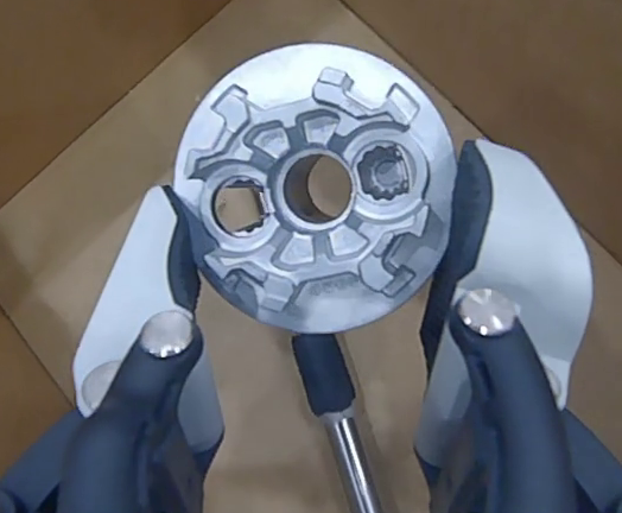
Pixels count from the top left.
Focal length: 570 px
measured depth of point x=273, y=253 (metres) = 0.111
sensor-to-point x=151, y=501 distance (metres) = 0.075
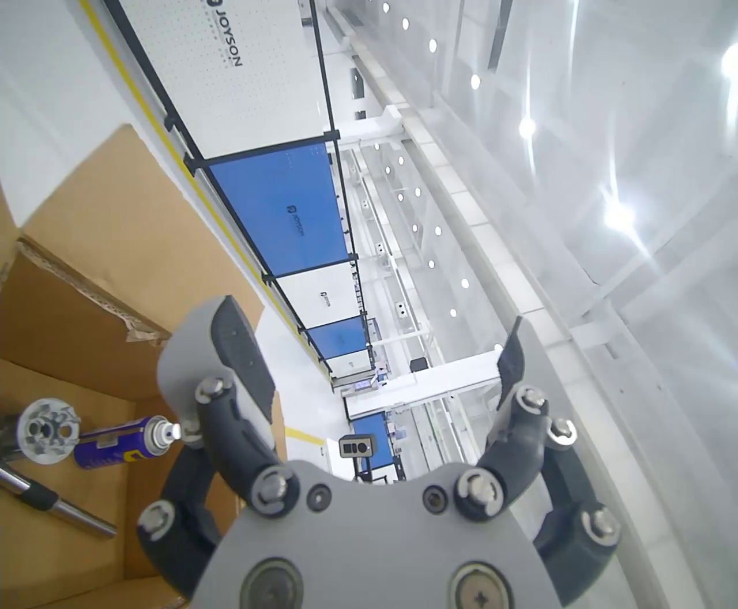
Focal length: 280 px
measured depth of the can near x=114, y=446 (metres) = 0.274
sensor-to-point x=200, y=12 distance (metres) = 1.359
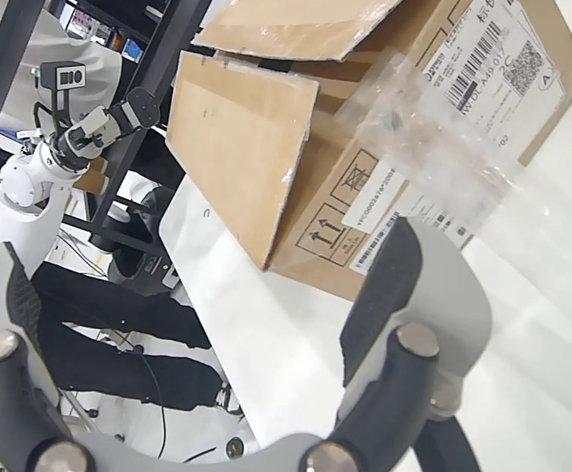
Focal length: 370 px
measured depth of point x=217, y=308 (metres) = 0.551
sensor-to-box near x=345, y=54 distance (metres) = 0.188
